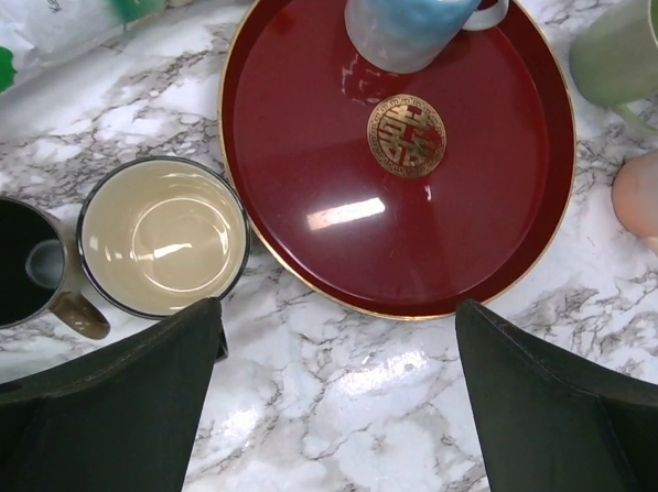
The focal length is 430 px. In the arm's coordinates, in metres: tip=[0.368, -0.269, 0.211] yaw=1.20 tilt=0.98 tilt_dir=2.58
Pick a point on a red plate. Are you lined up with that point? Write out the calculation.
Red plate: pixel (392, 239)
Going straight down, the gripper lands at: (279, 298)
Offset right in the image ≈ 0.091 m
Offset up in the image ≈ 0.047 m
Image right, in the arm's axes = (cos(yaw), sin(yaw)) = (cos(1.20), sin(1.20)) = (0.362, 0.932)
Image up, in the arm's axes = (-sin(yaw), cos(yaw)) = (-0.932, 0.362)
Move = offset right × image right + offset up × image up = 0.091 × (0.362, 0.932) + 0.047 × (-0.932, 0.362) = (-0.011, 0.102) m
New position = tip + move = (0.368, -0.269) + (-0.011, 0.102) = (0.357, -0.167) m
Length of the move = √((-0.011)² + 0.102²) = 0.103 m
Lined up (within 0.02 m)? 0.103 ≥ 0.02, so no
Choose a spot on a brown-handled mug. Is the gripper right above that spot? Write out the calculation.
Brown-handled mug: pixel (40, 269)
Going straight down, the gripper lands at: (279, 298)
Offset right in the image ≈ -0.160 m
Offset up in the image ≈ 0.019 m
Image right, in the arm's axes = (cos(yaw), sin(yaw)) = (cos(1.20), sin(1.20)) = (0.362, 0.932)
Image up, in the arm's axes = (-sin(yaw), cos(yaw)) = (-0.932, 0.362)
Move = offset right × image right + offset up × image up = -0.160 × (0.362, 0.932) + 0.019 × (-0.932, 0.362) = (-0.076, -0.142) m
New position = tip + move = (0.368, -0.269) + (-0.076, -0.142) = (0.292, -0.411) m
Length of the move = √((-0.076)² + (-0.142)²) = 0.161 m
Lined up (within 0.02 m)? 0.161 ≥ 0.02, so no
